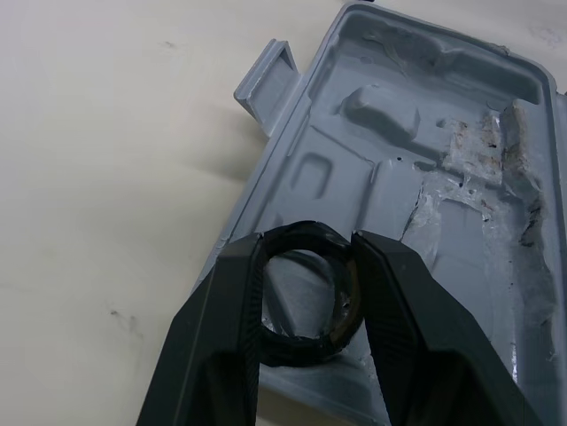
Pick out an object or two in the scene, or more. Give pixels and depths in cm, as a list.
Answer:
- black roll (293,347): 9.5 cm

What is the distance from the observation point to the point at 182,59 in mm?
189

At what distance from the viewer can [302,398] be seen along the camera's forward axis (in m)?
0.090

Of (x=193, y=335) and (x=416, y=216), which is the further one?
(x=416, y=216)

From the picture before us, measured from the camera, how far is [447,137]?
0.165 metres

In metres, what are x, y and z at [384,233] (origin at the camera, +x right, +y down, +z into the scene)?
(0.039, 0.007, 0.131)

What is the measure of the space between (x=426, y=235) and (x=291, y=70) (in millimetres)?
87

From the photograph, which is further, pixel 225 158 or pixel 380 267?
pixel 225 158

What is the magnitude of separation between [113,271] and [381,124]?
0.414ft

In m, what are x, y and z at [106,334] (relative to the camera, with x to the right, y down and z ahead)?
(-0.058, 0.040, 0.115)

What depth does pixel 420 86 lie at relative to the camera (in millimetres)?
188

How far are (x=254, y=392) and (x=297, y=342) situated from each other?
0.027 meters

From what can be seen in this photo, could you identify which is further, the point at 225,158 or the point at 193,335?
the point at 225,158

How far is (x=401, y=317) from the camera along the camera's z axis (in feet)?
0.211

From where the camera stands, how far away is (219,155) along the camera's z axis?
15.7 centimetres

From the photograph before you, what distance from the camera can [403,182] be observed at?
5.78 inches

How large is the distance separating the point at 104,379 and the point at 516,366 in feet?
0.449

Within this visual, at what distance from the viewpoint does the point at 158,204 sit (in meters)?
0.141
